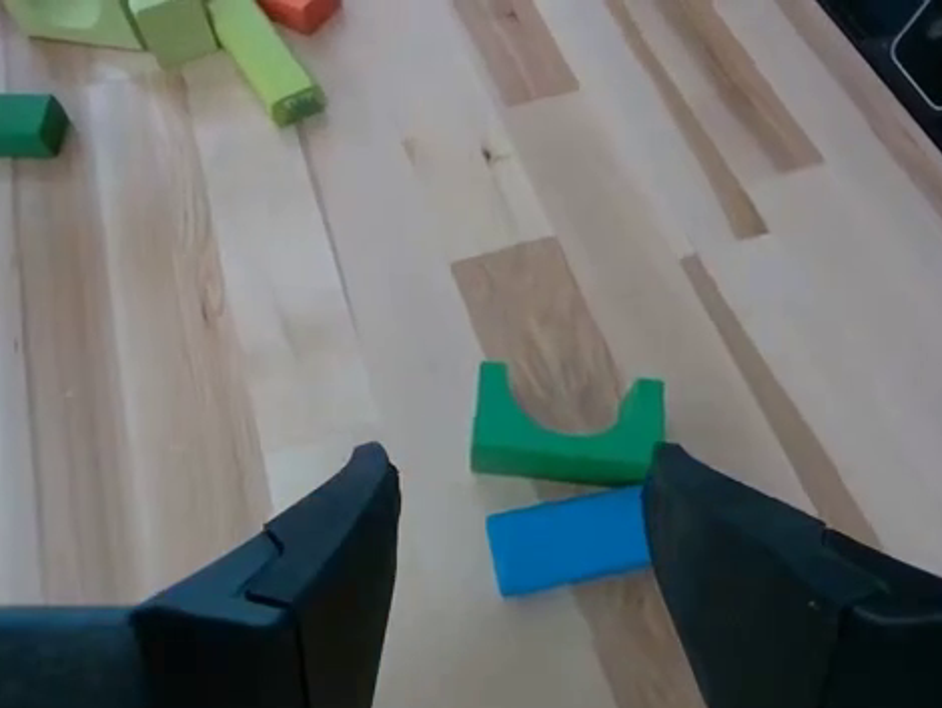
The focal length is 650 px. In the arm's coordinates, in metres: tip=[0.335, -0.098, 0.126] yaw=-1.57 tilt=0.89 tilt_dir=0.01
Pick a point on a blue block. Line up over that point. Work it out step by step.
Blue block: pixel (562, 542)
Where the gripper would land: (499, 609)
Error right in the picture ≈ 0.020 m
Error up in the picture ≈ 0.017 m
Picture right, in the arm's axes = (cos(yaw), sin(yaw)) = (cos(-1.57), sin(-1.57)) = (0.001, -1.000)
Picture up, in the arm's axes = (-sin(yaw), cos(yaw)) = (1.000, 0.001)
Move = error right · picture right + error up · picture up = 0.020 · (0.001, -1.000) + 0.017 · (1.000, 0.001) = (0.017, -0.020) m
Target = tip + move = (0.335, -0.098) + (0.017, -0.020) = (0.352, -0.118) m
Length of the move = √(0.017² + (-0.020)²) = 0.026 m
Lined up before moving (within 0.02 m)? 0.026 ≥ 0.02, so no
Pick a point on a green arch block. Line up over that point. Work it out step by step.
Green arch block: pixel (566, 456)
Where the gripper would land: (499, 609)
Error right in the picture ≈ 0.021 m
Error up in the picture ≈ 0.039 m
Picture right, in the arm's axes = (cos(yaw), sin(yaw)) = (cos(-1.57), sin(-1.57)) = (0.001, -1.000)
Picture up, in the arm's axes = (-sin(yaw), cos(yaw)) = (1.000, 0.001)
Move = error right · picture right + error up · picture up = 0.021 · (0.001, -1.000) + 0.039 · (1.000, 0.001) = (0.039, -0.021) m
Target = tip + move = (0.335, -0.098) + (0.039, -0.021) = (0.374, -0.119) m
Length of the move = √(0.039² + (-0.021)²) = 0.044 m
Lined up before moving (within 0.02 m)? 0.044 ≥ 0.02, so no
